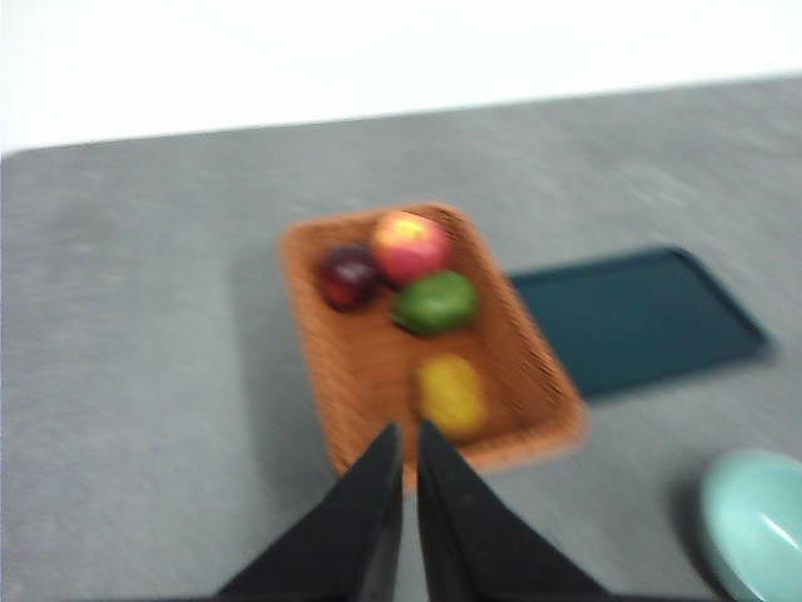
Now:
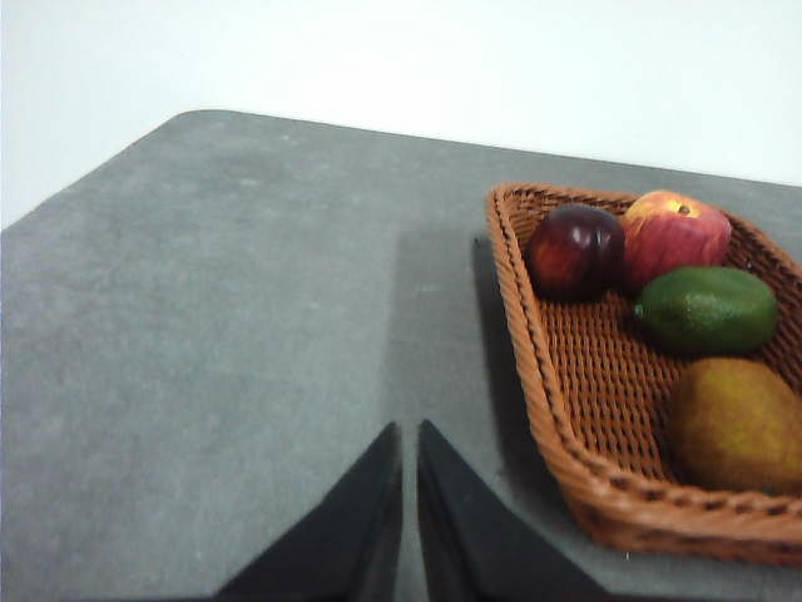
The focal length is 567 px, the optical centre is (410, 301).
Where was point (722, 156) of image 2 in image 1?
[470, 93]
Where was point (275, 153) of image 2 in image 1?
[92, 200]
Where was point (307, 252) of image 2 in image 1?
[160, 315]
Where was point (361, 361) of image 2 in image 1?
[227, 404]
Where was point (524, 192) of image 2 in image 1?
[308, 231]
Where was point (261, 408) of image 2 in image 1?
[173, 464]
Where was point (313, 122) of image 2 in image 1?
[113, 140]
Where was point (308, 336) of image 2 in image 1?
[186, 395]
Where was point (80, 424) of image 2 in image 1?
[64, 516]
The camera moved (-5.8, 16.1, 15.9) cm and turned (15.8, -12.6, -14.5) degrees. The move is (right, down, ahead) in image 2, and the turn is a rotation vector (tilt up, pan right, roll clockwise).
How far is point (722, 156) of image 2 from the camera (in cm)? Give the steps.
Match in image 1: (470, 93)
Lens distortion: small
Without the rotation = (470, 93) rotated by (-15.8, 12.6, 14.5) degrees = (625, 287)
Disparity in y = 287 − 156 = 131 px
Pixels from centre = 287 − 301 = -14 px
Depth = (focal length × move down − pixels from centre × move ahead) ÷ disparity = (567 × 16.1 − (-14) × 15.9) ÷ 131 = (9128.7 − (-222.6)) ÷ 131 = 9351.3 ÷ 131 = 71.4 cm
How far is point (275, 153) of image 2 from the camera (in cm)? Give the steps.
Match in image 1: (92, 200)
Lens distortion: small
Without the rotation = (92, 200) rotated by (-15.8, 12.6, 14.5) degrees = (257, 305)
Disparity in y = 305 − 153 = 152 px
Pixels from centre = 305 − 301 = 4 px
Depth = (focal length × move down − pixels from centre × move ahead) ÷ disparity = (567 × 16.1 − 4 × 15.9) ÷ 152 = (9128.7 − 63.6) ÷ 152 = 9065.1 ÷ 152 = 59.6 cm
